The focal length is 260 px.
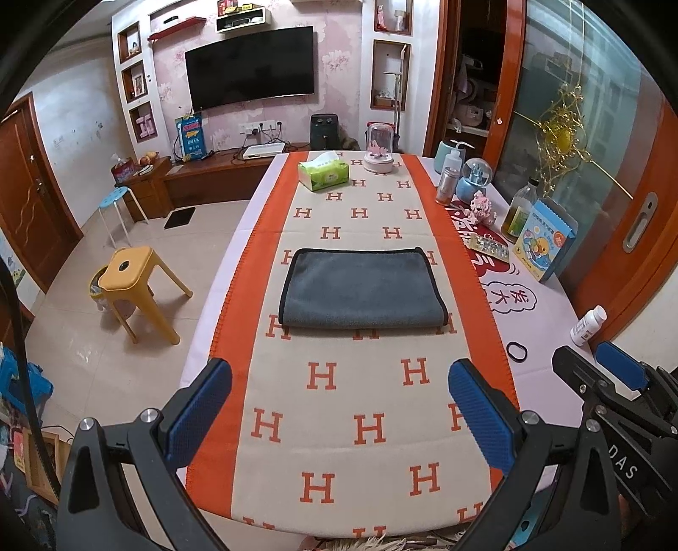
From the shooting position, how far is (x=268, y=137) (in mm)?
1980

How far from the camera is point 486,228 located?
65.3cm

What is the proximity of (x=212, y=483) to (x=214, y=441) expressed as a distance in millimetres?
70

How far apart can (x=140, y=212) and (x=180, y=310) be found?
1404 mm

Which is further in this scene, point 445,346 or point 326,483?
point 445,346

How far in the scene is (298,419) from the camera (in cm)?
34.3

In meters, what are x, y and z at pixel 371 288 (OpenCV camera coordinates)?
(0.063, 0.004, 0.486)

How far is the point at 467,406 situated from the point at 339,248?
51.1 centimetres

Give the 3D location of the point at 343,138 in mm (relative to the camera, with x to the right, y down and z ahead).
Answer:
(47, -1276, 1985)

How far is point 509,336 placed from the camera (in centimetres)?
42.9

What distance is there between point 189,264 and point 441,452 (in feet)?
5.88

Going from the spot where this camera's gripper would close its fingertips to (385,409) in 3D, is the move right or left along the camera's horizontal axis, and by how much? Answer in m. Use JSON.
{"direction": "right", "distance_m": 0.072}

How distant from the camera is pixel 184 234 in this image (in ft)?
5.93

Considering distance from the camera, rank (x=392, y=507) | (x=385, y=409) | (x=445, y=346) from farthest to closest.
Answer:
(x=445, y=346) → (x=385, y=409) → (x=392, y=507)

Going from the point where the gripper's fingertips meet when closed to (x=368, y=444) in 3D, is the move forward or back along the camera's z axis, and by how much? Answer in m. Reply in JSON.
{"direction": "forward", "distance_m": 0.189}

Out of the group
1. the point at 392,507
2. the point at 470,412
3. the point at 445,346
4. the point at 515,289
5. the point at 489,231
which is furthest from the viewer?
the point at 489,231

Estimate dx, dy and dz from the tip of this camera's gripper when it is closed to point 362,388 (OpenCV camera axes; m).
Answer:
(0.038, 0.121, 0.245)

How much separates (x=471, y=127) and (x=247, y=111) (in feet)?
5.93

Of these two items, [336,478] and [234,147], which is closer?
[336,478]

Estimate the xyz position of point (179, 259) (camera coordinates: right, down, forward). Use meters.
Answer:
(-1.138, -0.200, 1.630)

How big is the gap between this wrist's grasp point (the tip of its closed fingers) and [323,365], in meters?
0.29

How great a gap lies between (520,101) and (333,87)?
5.282 ft

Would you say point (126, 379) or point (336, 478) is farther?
point (126, 379)

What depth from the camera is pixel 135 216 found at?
6.371 ft

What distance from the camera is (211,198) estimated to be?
204.0cm

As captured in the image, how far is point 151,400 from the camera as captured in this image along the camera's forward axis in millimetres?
1003

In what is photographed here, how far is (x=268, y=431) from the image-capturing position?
0.33m
